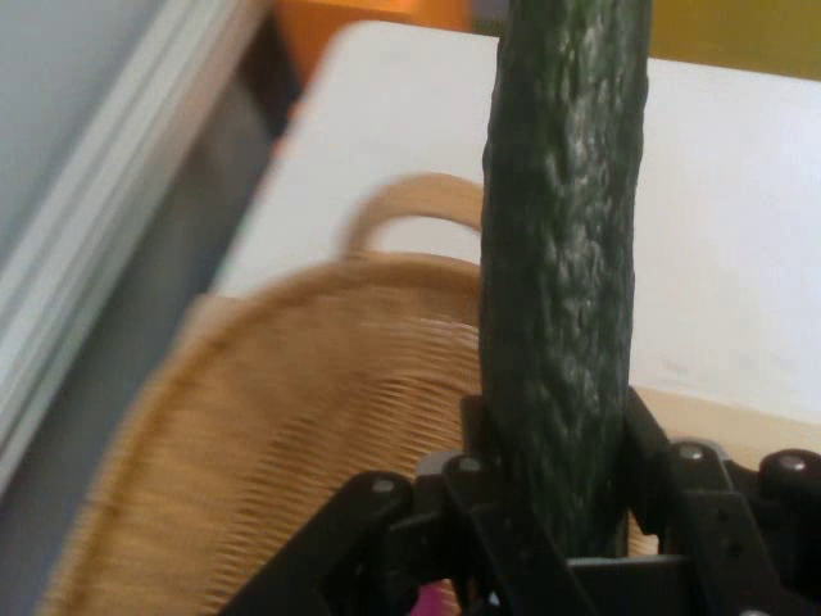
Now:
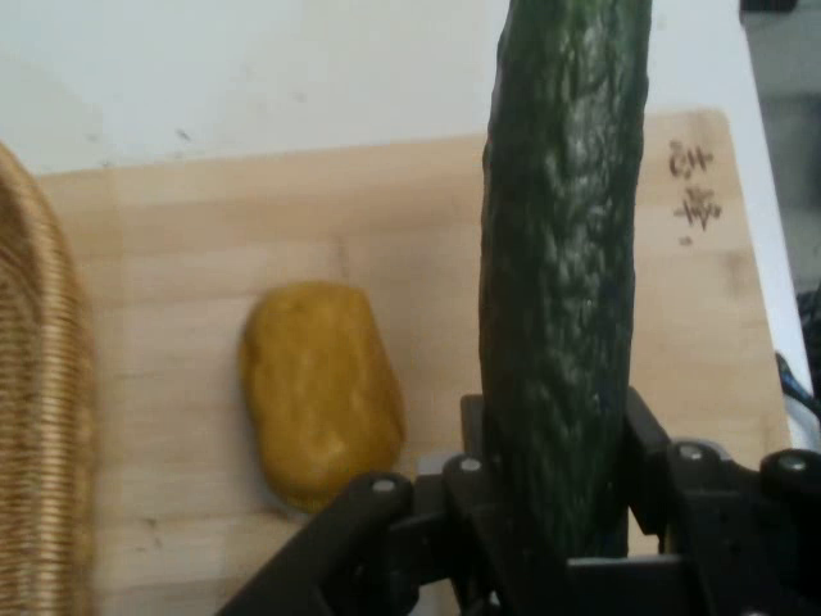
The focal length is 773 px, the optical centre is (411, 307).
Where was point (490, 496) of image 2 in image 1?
on the gripper
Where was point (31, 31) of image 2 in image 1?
hidden
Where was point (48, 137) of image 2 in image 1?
hidden
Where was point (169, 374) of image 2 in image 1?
hidden
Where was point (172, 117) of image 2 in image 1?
[672, 351]
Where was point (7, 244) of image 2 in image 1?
hidden
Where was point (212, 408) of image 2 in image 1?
out of view
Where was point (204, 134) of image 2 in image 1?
[700, 375]
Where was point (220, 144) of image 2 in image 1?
[714, 389]
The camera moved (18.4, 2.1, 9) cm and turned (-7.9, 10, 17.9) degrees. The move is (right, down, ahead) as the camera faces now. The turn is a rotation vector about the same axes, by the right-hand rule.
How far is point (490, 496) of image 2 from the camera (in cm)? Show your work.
Match in image 1: it moves with the camera, so can't triangulate
Estimated depth ≈ 12.6 cm
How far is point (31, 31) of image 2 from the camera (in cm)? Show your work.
Match in image 1: hidden, so can't triangulate
Estimated depth ≈ 41.0 cm
